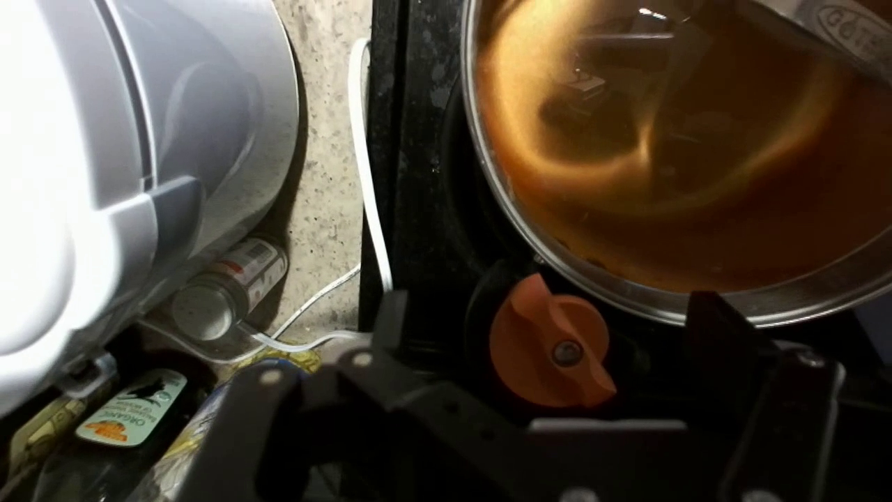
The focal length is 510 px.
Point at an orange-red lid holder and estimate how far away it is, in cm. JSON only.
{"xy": [536, 348], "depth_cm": 21.6}
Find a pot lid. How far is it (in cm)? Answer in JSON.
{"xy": [661, 230], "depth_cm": 33.5}
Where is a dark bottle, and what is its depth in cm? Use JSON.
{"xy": [77, 467], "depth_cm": 36.8}
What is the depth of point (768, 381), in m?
0.100
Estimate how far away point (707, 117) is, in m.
0.324
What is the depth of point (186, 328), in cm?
34.4
